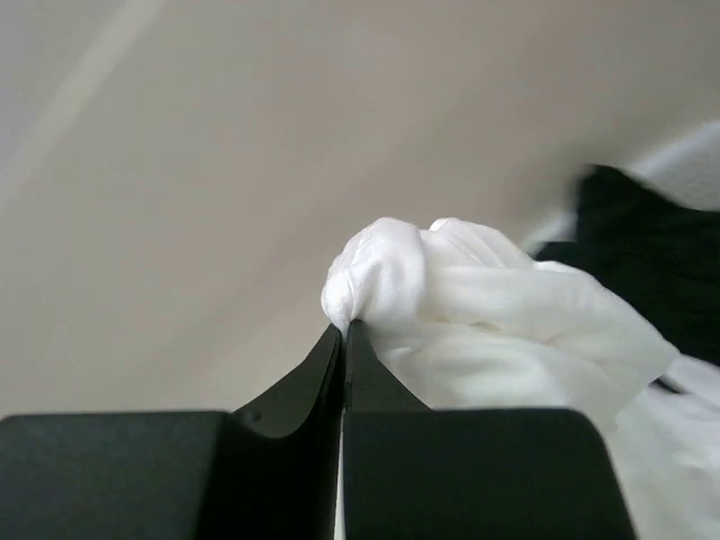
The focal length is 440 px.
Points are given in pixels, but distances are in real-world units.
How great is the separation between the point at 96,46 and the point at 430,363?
454 mm

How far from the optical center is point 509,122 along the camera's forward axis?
0.45 meters

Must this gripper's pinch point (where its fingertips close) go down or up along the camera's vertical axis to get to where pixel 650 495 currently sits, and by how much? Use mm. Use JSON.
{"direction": "down", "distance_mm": 177}

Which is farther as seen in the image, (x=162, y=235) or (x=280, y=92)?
(x=162, y=235)

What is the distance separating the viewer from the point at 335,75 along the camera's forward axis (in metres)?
0.42

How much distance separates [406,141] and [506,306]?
33.5cm

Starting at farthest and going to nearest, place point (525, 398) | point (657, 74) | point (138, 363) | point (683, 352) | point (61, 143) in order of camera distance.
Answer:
point (138, 363), point (61, 143), point (657, 74), point (683, 352), point (525, 398)

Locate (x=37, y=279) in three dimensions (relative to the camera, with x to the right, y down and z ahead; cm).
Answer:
(-41.9, 0.7, 56.5)

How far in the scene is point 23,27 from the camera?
16.09 inches

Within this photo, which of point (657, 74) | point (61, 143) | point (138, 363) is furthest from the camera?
point (138, 363)

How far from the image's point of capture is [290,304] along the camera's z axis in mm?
584

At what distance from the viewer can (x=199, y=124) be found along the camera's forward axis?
451 millimetres

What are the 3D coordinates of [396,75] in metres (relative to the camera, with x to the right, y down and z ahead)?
(0.033, -0.190, 0.423)

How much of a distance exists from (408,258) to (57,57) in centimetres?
45.7

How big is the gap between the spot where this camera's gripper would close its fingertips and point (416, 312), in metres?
0.03

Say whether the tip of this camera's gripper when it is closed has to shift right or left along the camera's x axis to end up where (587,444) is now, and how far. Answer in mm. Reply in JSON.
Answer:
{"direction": "right", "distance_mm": 22}

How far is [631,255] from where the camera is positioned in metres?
0.45

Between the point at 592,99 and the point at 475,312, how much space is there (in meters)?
0.38

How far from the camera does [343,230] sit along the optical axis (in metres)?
0.52

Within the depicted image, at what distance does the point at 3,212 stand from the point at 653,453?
700 millimetres

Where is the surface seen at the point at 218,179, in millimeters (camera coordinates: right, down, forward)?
(-157, -104, 485)

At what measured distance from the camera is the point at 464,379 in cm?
15.8

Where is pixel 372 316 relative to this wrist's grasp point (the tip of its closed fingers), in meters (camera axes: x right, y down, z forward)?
(0.009, -0.005, -0.002)

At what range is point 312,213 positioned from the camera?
50.8 cm

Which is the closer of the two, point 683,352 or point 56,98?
point 683,352

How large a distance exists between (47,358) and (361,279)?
690mm

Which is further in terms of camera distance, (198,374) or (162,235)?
(198,374)
